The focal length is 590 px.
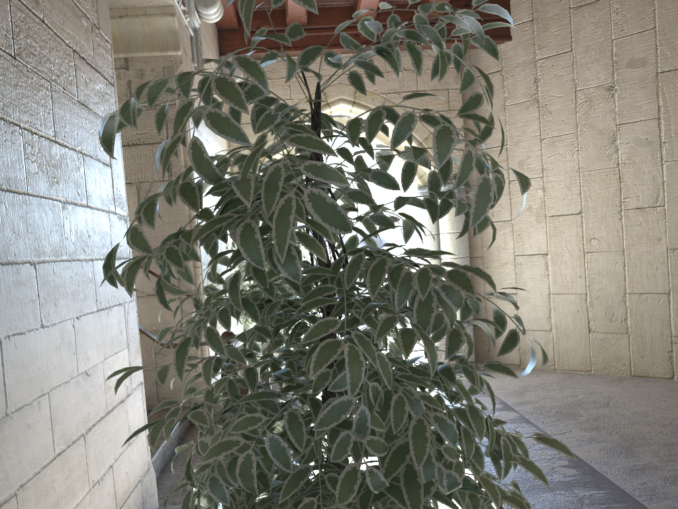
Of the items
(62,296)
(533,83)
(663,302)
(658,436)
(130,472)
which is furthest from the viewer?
(533,83)

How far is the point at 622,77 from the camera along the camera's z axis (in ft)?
15.2

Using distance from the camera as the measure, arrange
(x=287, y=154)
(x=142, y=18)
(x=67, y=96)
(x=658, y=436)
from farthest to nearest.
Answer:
(x=658, y=436) > (x=142, y=18) > (x=67, y=96) > (x=287, y=154)

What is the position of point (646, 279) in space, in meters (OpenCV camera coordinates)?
(2.44, -0.02, 4.65)

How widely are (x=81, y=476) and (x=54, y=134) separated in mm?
791

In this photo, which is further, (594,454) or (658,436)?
(658,436)

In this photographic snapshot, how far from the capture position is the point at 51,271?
1.28 meters

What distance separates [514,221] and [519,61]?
1402mm

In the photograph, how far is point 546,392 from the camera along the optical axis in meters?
4.52

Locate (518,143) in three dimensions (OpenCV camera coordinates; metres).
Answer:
(1.60, -1.23, 5.23)

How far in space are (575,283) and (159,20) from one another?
3807mm

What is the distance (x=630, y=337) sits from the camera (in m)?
4.76

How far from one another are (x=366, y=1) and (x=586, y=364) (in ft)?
11.5

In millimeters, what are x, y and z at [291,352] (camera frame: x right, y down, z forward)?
(-84, 125, 1040)

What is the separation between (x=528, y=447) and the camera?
11.0ft

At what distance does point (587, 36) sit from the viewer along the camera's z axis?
4776 mm

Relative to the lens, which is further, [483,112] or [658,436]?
[483,112]

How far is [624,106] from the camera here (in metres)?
4.65

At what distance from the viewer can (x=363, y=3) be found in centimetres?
469

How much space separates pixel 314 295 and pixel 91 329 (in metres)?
0.89

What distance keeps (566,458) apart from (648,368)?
2.00 meters

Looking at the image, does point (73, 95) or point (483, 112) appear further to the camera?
point (483, 112)

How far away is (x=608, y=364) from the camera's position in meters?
4.90
